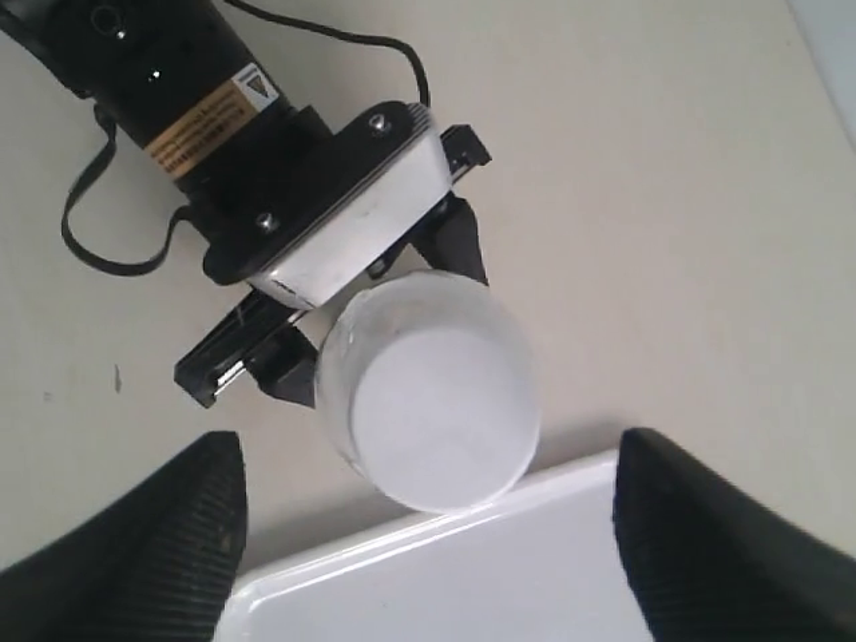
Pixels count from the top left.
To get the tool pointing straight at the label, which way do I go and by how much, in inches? Left: 2.8 in and up: 2.1 in.
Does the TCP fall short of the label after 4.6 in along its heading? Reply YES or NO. YES.
